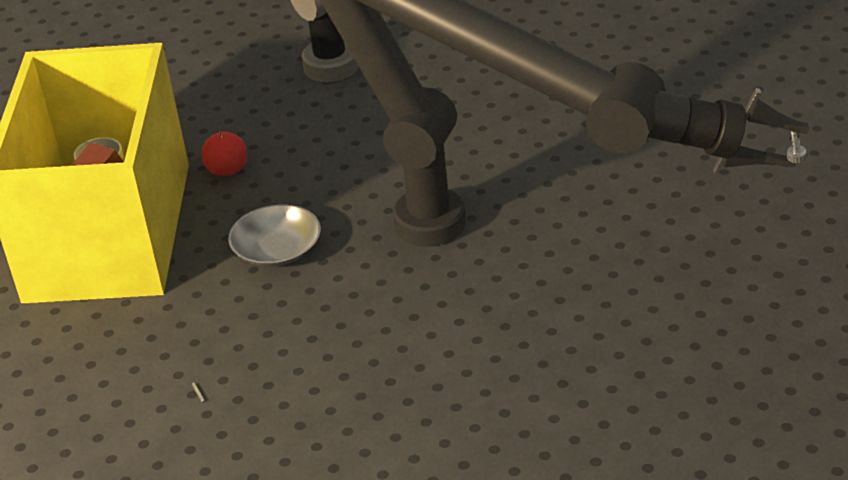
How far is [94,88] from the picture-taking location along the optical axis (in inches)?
93.27

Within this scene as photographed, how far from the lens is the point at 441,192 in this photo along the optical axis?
7.364 feet

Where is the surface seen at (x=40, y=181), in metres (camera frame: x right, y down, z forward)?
(-0.501, -0.076, 2.116)

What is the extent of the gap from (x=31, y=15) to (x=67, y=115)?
532 millimetres

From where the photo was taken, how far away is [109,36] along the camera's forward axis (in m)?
2.782

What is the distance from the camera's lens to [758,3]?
2.692m

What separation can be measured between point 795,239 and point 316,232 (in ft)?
2.177

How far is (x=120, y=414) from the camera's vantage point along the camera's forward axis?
6.775 feet

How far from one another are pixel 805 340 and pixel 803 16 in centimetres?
77.7

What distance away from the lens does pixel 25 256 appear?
2.198 meters

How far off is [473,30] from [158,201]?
541 mm

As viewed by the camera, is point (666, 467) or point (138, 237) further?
point (138, 237)

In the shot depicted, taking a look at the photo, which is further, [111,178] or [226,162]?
[226,162]

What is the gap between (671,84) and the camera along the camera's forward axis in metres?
2.531

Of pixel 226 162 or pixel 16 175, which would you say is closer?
pixel 16 175

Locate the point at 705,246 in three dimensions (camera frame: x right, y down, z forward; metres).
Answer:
(0.387, 0.009, 2.224)

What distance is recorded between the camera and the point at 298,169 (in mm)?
2440

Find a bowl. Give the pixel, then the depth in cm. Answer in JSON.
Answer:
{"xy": [274, 235], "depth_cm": 231.5}
